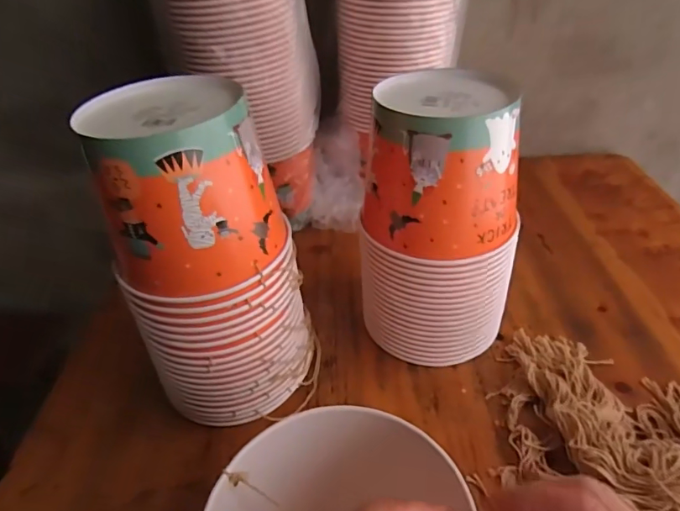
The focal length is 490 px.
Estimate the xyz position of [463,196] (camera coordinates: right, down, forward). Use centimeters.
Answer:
(10.8, -5.2, 42.5)

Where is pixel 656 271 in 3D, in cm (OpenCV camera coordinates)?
(41.6, 2.0, 64.0)

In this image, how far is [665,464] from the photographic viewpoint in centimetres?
39.2

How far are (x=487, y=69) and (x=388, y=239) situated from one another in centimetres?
51.3

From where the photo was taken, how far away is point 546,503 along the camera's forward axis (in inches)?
9.25

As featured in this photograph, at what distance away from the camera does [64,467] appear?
46.2 cm

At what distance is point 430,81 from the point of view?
0.475 m

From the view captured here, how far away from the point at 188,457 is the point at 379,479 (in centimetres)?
20.8

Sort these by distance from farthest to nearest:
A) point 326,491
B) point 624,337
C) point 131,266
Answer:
point 624,337, point 131,266, point 326,491

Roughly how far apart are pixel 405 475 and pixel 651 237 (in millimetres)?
547

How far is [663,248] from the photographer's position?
2.199 ft

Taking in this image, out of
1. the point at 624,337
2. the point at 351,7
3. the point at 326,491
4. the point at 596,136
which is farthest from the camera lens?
the point at 596,136

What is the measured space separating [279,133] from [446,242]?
11.82 inches

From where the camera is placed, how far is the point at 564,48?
804 mm

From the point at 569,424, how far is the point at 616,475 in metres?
0.051

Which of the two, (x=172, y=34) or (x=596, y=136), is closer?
(x=172, y=34)

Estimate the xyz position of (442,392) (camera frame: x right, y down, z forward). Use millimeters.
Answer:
(108, 143, 513)

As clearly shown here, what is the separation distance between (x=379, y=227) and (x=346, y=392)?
182mm

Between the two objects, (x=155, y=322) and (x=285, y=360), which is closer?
(x=155, y=322)

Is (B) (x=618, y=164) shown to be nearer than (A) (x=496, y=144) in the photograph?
No

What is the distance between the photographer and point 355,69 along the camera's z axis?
673 millimetres

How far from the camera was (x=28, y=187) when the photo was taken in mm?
1310

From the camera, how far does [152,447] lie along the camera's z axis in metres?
0.471
